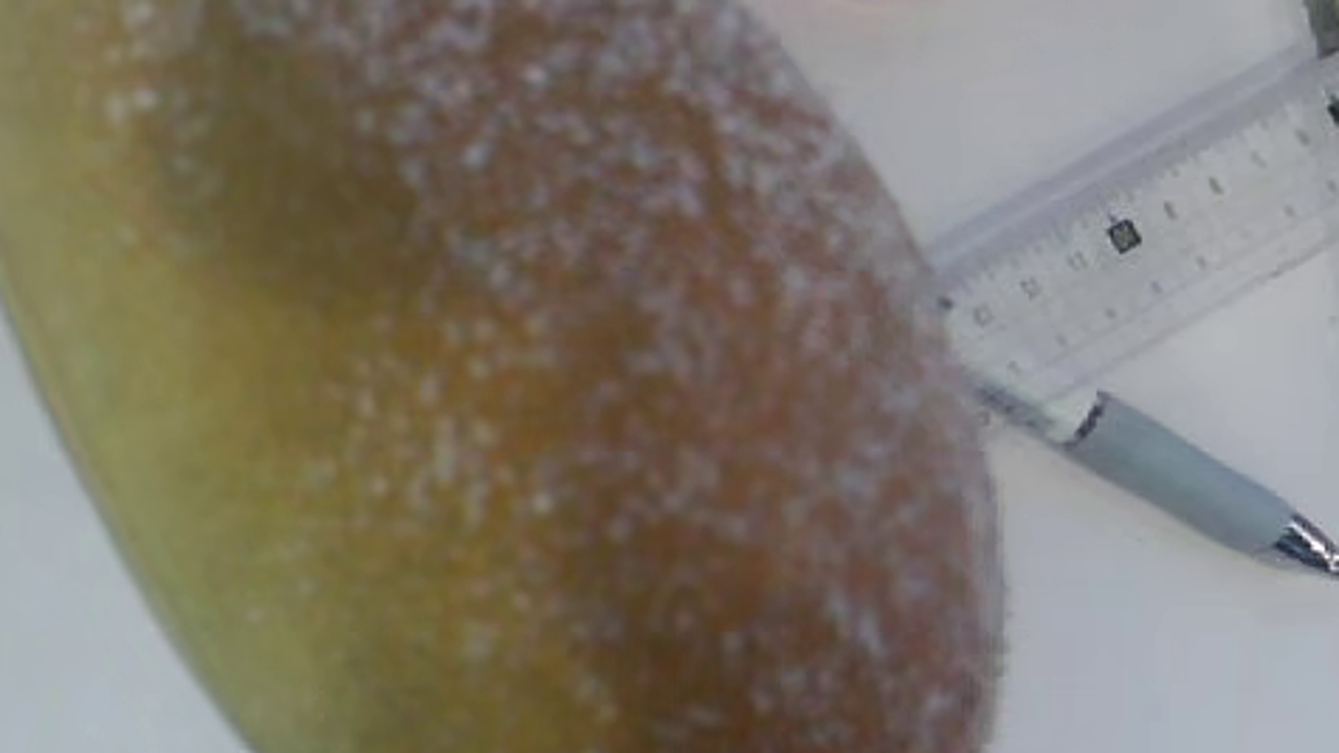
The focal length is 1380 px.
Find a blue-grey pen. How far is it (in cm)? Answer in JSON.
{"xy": [1097, 430], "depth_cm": 24.4}
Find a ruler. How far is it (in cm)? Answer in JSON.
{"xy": [1224, 193], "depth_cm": 25.2}
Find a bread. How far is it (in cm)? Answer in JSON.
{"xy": [472, 311], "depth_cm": 7.3}
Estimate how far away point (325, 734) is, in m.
0.082
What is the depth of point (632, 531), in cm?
7.6
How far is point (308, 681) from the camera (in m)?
0.081
